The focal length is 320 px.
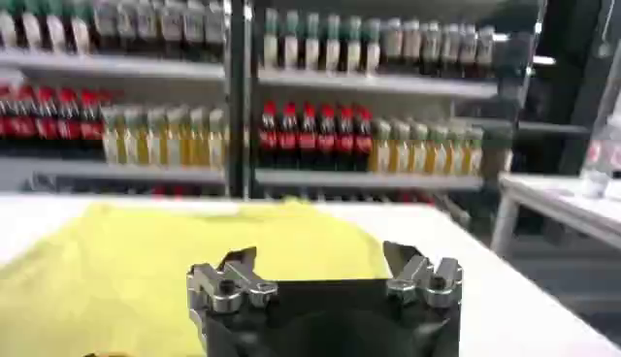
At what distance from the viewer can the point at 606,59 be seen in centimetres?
184.9

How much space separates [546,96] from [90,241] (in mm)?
2524

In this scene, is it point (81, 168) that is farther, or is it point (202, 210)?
point (81, 168)

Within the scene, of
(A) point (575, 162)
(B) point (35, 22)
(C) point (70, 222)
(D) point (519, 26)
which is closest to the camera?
(C) point (70, 222)

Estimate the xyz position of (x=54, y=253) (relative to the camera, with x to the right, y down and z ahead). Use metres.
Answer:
(-0.277, 0.074, 0.339)

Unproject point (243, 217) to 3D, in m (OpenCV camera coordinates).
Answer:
(-0.100, 0.046, 0.451)

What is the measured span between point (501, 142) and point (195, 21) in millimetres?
1083

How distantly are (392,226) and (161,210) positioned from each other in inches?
12.99

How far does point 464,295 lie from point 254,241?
0.247 metres

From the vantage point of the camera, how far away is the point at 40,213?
1.336 feet

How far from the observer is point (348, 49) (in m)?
1.057

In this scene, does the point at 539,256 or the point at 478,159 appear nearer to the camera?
the point at 478,159

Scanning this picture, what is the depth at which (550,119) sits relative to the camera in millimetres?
2100

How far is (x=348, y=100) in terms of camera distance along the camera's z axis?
3.885 feet

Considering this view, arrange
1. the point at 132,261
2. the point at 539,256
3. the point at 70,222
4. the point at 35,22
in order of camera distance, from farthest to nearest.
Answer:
the point at 539,256 > the point at 35,22 > the point at 70,222 > the point at 132,261

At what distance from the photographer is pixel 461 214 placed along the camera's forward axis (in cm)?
119.1

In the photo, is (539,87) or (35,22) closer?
(35,22)

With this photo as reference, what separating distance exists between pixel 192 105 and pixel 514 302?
105.3cm

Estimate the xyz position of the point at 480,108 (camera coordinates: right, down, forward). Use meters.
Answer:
(0.641, -0.294, 1.229)

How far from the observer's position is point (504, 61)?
1.132m

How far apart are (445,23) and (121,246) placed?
124.7 centimetres

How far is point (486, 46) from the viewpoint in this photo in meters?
1.162

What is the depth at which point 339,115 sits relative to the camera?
112.2cm
